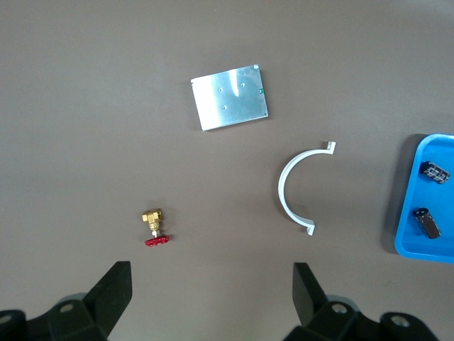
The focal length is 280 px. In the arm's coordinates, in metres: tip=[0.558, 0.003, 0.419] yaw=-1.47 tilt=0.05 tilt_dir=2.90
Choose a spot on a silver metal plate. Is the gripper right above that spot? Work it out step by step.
Silver metal plate: pixel (229, 97)
Spot straight below the gripper: (227, 175)
Gap right in the image ≈ 0.007 m
Gap up in the image ≈ 0.157 m
Image right, in the arm's axes = (cos(yaw), sin(yaw)) = (cos(-1.47), sin(-1.47)) = (0.101, -0.995)
Image up, in the arm's axes = (-sin(yaw), cos(yaw)) = (0.995, 0.101)
Move = gap right * image right + gap up * image up = 0.007 * (0.101, -0.995) + 0.157 * (0.995, 0.101) = (0.157, 0.009) m
New position = tip + move = (0.558, 0.003) + (0.157, 0.009) = (0.715, 0.012) m
Distance to move = sqrt(0.157^2 + 0.009^2) = 0.157 m
Lined up (within 0.02 m)? 0.157 >= 0.02, so no
